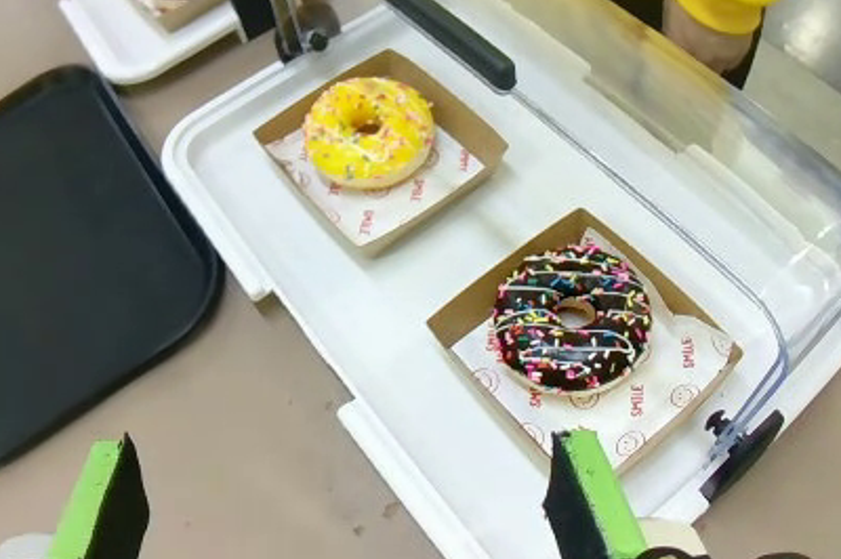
Counting pixel columns from the left edge, does the black tray near (45, 263) come before the middle column? -> Yes
If I poke the donut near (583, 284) on its left side, will it slide toward the centre of the photo? -> No
